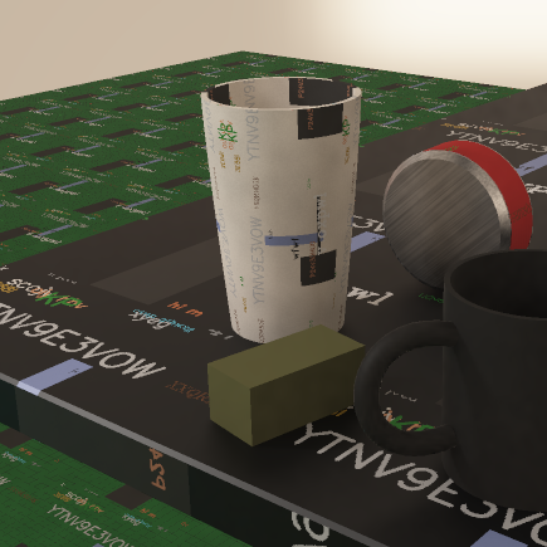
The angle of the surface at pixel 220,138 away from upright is 3 degrees.
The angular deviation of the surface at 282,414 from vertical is 0 degrees.
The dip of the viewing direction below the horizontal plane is 21 degrees.
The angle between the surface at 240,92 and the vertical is 3 degrees.
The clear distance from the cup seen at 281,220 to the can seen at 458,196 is 0.05 meters.
